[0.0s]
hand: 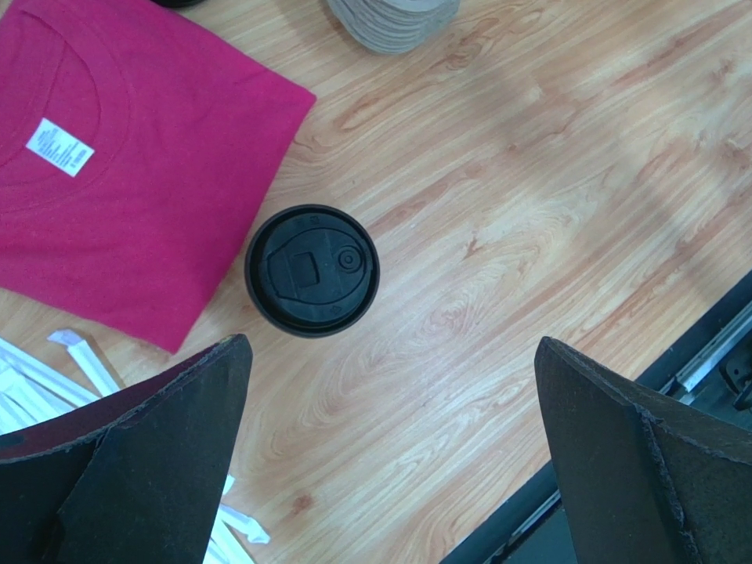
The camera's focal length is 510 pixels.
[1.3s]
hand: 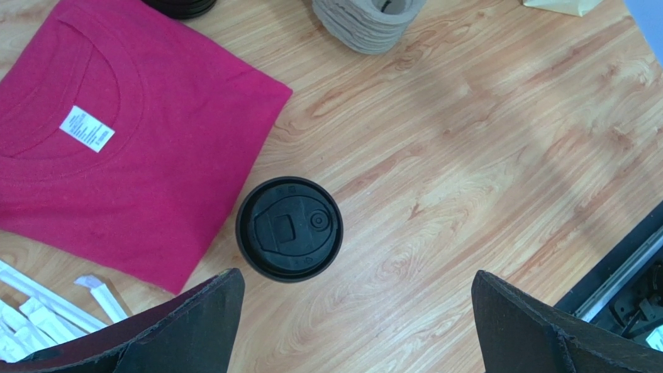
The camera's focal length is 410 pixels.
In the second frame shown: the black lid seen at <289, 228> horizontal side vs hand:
left
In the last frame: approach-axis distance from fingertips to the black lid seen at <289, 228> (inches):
5.2
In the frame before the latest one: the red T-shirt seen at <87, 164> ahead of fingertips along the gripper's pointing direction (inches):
8.8
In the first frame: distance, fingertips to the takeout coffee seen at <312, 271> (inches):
7.3
